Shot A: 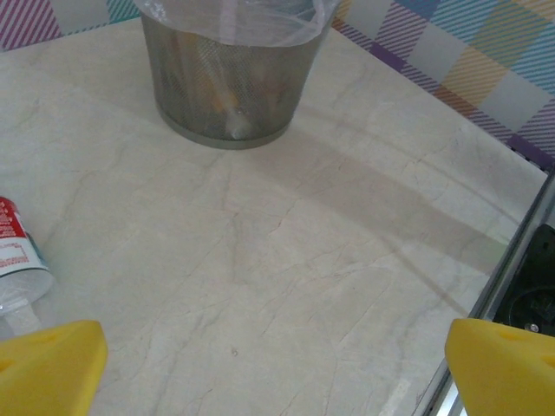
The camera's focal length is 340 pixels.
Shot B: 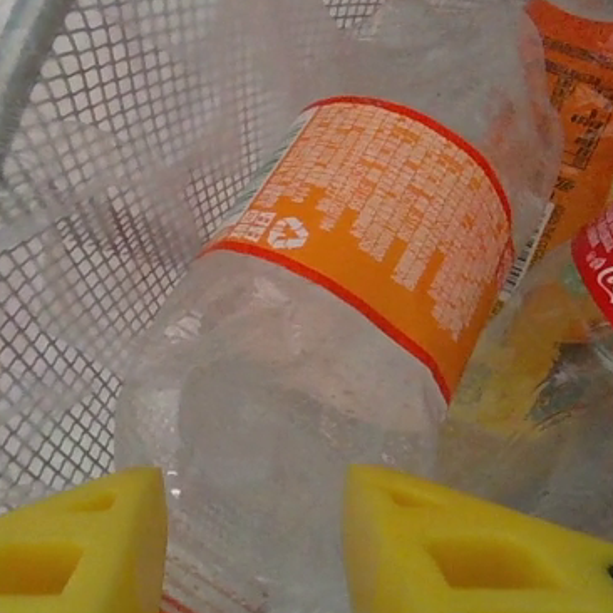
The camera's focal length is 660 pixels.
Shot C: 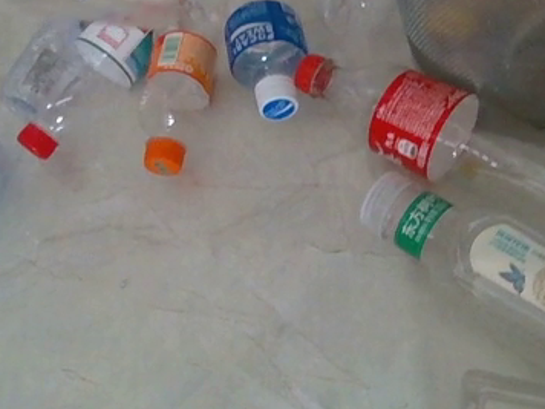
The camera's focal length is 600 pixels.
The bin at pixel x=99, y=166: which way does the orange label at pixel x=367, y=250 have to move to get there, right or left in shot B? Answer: Left
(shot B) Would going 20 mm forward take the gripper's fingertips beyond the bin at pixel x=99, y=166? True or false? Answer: False
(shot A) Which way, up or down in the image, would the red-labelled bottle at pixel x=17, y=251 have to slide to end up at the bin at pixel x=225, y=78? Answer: Up
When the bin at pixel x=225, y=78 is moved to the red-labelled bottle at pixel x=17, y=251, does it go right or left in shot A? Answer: Left
